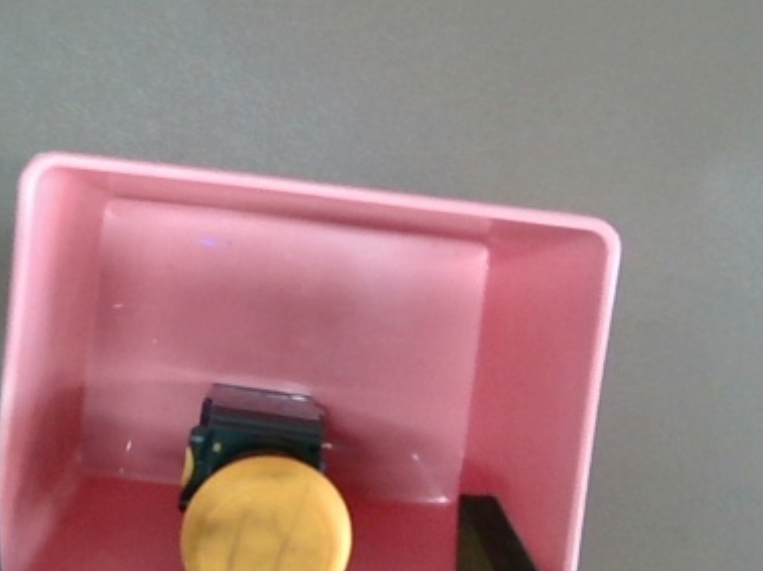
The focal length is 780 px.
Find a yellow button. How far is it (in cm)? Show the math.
Location: (265, 527)
Edges: (182, 539), (350, 539)
Size in pixels = 350 - 182 = 168 px
Physical size ≈ 3.8 cm
Depth = focal length * physical size / size in pixels = 780 * 3.8 / 168 = 17.6 cm
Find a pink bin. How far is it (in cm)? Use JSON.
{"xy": [439, 321], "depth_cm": 25.7}
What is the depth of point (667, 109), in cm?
26.1
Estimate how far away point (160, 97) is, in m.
0.247
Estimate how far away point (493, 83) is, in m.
0.256
